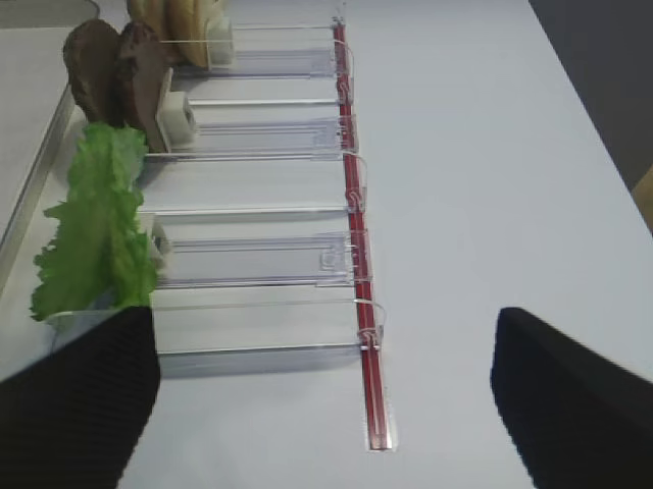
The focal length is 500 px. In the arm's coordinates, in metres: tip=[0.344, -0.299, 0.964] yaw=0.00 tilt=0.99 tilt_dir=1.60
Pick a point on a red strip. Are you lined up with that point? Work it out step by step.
Red strip: pixel (370, 356)
Spot straight below the gripper: (339, 463)
Gap right in the picture ~ 0.019 m
Gap up in the picture ~ 0.059 m
Picture right, in the arm's axes = (cos(yaw), sin(yaw)) = (cos(0.00), sin(0.00)) = (1.000, 0.000)
Picture up, in the arm's axes = (-sin(yaw), cos(yaw)) = (0.000, 1.000)
Move = gap right * picture right + gap up * picture up = 0.019 * (1.000, 0.000) + 0.059 * (0.000, 1.000) = (0.019, 0.059) m
Target = tip + move = (0.344, -0.299) + (0.019, 0.059) = (0.363, -0.240) m
Length of the move = sqrt(0.019**2 + 0.059**2) = 0.062 m
Lined up (within 0.02 m)? 0.062 >= 0.02, so no
